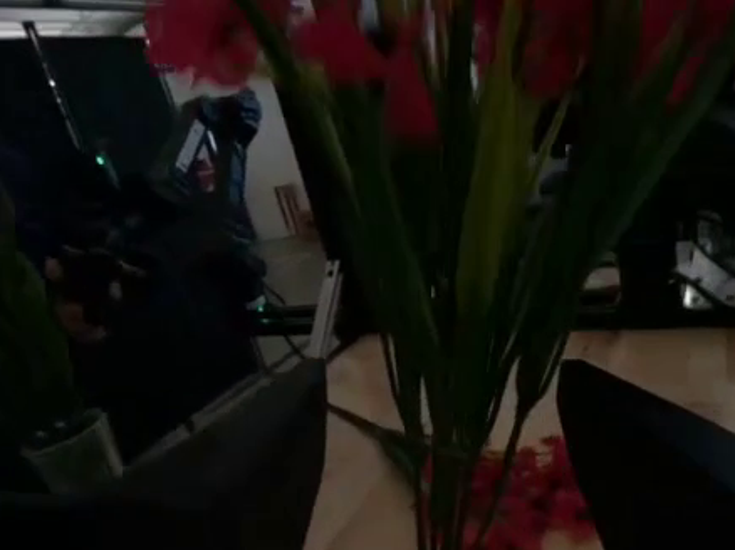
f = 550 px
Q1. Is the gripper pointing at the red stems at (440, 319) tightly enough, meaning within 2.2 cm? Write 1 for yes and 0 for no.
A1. 1

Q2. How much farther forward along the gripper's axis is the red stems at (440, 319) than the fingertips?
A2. 9 mm

